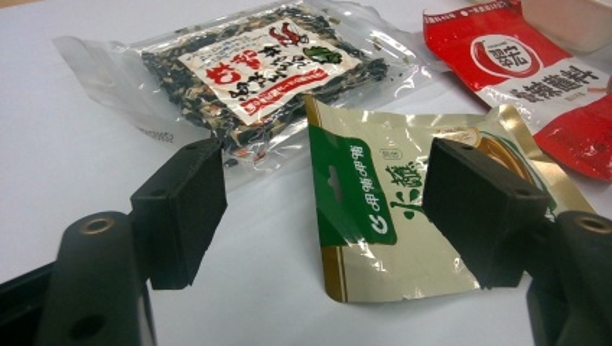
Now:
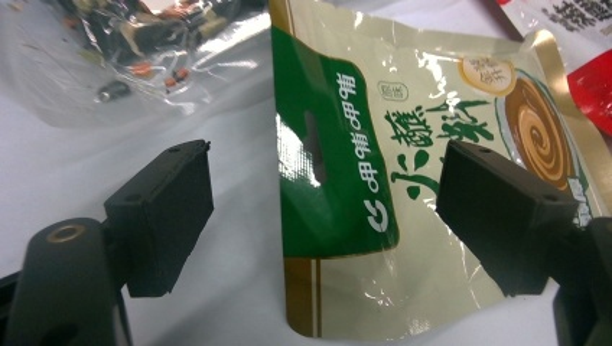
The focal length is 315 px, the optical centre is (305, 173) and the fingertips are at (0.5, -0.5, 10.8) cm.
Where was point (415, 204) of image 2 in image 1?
[410, 222]
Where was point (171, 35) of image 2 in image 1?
[256, 134]
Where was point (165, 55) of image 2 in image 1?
[253, 145]
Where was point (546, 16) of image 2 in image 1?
[513, 94]
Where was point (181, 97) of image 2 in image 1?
[262, 166]
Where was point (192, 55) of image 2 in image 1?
[267, 144]
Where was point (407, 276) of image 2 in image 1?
[404, 262]
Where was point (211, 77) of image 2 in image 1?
[278, 155]
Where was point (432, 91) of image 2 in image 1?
[420, 152]
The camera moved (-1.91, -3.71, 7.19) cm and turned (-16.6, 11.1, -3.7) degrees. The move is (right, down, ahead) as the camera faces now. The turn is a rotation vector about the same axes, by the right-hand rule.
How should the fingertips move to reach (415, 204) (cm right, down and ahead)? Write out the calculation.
Match in image 1: (410, 222)
Lens distortion: small
With the camera's turn undone = (410, 222) rotated by (16.6, -11.1, 3.7) degrees = (345, 134)
Disparity in x = 345 − 415 = -70 px
Pixels from centre = 345 − 305 = 40 px
Depth = (focal length × move right − pixels from centre × move ahead) ÷ disparity = (315 × (-1.91) − 40 × 7.19) ÷ (-70) = (-601.65 − 287.6) ÷ (-70) = -889.25 ÷ (-70) = 12.7 cm
Right of the camera = (x − centre x) × depth ÷ focal length = (415 − 305) × 12.7 ÷ 315 = 4.4 cm
Down from the camera = (y − centre y) × depth ÷ focal length = (204 − 173) × 12.7 ÷ 315 = 1.2 cm
Offset = (right, down, depth) − fingertips = (4.4, 1.2, 12.7) − (0.5, -0.5, 10.8) = (3.9, 1.7, 1.9) cm
Between the fingers? no
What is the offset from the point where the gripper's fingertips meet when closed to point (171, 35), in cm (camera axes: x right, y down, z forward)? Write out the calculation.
Match in image 1: (256, 134)
Lens distortion: small, but the parallax is too slight for a reliable depth
Depth ≈ 11.5 cm
Right of the camera = (x − centre x) × depth ÷ focal length = (171 − 305) × 11.5 ÷ 315 = -4.9 cm
Down from the camera = (y − centre y) × depth ÷ focal length = (35 − 173) × 11.5 ÷ 315 = -5.0 cm
Offset = (right, down, depth) − fingertips = (-4.9, -5.0, 11.5) − (0.5, -0.5, 10.8) = (-5.4, -4.5, 0.7) cm
Between the fingers? no
